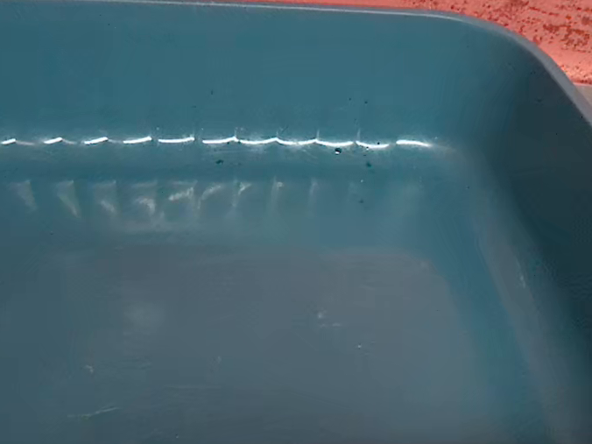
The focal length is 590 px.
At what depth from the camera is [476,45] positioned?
0.286 meters

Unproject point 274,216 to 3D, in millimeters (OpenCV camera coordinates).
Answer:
(-9, -2, 275)

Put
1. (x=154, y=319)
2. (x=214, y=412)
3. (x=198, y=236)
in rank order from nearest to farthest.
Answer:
(x=214, y=412), (x=154, y=319), (x=198, y=236)

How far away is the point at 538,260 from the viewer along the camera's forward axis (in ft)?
0.829

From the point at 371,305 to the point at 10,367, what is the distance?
13.7 cm

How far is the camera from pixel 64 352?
22.1 centimetres

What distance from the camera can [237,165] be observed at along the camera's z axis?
0.980 ft

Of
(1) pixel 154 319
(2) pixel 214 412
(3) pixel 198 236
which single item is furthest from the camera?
(3) pixel 198 236

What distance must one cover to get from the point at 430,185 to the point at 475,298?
0.071 meters

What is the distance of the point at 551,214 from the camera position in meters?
0.247

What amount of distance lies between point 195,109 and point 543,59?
0.546ft

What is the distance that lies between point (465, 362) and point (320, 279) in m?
0.066

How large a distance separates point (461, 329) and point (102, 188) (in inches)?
6.83

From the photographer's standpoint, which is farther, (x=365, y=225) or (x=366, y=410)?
(x=365, y=225)

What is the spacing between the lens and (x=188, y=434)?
199 millimetres

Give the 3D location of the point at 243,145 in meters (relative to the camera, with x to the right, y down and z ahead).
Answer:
(-0.026, -0.036, 0.308)

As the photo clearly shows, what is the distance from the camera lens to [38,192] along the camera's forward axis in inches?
10.96

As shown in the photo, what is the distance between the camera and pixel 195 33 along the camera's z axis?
28.4 centimetres

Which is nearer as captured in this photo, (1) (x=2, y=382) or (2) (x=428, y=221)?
(1) (x=2, y=382)

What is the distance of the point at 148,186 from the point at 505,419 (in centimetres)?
18.3

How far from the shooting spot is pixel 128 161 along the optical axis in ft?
0.969

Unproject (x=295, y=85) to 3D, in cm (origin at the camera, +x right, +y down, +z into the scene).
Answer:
(0.0, -6.4, 30.2)

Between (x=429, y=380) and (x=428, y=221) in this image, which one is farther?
(x=428, y=221)
